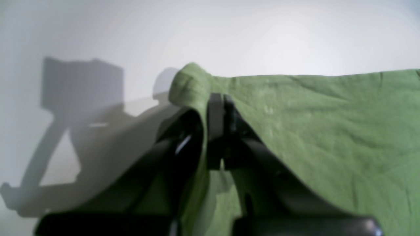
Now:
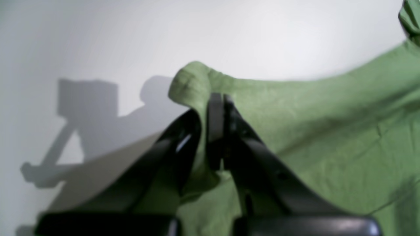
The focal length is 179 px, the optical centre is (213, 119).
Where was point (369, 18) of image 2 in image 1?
out of view
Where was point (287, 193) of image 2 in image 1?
on the gripper
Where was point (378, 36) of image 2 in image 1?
out of view
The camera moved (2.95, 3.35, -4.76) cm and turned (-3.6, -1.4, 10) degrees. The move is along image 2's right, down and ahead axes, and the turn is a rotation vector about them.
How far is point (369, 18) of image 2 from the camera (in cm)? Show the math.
Same point in image 1: out of view, so can't triangulate
Estimated depth: about 25.1 cm
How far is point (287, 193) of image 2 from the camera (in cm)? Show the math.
Same point in image 1: it moves with the camera, so can't triangulate
Estimated depth: about 5.5 cm
